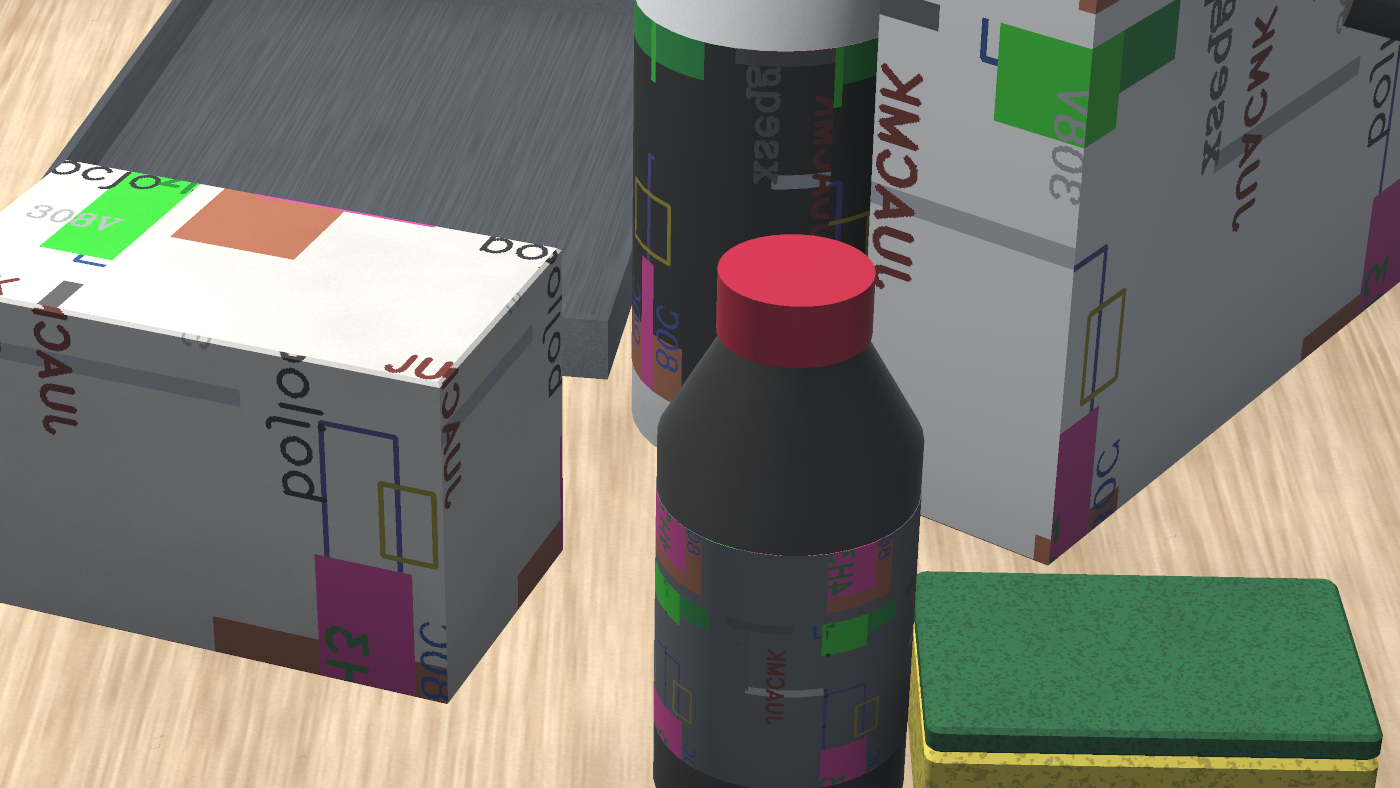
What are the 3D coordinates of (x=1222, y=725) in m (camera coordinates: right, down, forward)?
(0.102, 0.065, 0.614)

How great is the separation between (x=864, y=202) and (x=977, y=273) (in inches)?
1.57

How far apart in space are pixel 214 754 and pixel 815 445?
154 millimetres

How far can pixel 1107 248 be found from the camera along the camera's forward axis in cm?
69.7

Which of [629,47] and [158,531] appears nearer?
[158,531]

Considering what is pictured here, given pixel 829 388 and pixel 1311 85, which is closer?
pixel 829 388

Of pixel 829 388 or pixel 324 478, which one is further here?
pixel 324 478

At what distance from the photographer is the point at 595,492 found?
750mm

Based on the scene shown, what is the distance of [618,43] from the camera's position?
3.210 feet

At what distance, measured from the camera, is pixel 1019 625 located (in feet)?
2.112

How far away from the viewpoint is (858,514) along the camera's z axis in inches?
23.46

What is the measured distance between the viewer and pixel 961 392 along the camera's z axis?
2.361 ft

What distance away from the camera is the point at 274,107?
3.058 feet

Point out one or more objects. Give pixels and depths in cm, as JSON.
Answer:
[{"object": "bottle", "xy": [786, 535], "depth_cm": 59.4}, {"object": "box", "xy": [276, 425], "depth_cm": 65.3}]

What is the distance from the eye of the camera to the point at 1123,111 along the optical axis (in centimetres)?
68.2

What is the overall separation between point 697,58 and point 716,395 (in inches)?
5.34

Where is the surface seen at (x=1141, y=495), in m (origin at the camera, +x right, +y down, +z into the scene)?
(0.106, 0.024, 0.753)

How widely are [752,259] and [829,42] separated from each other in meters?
0.119
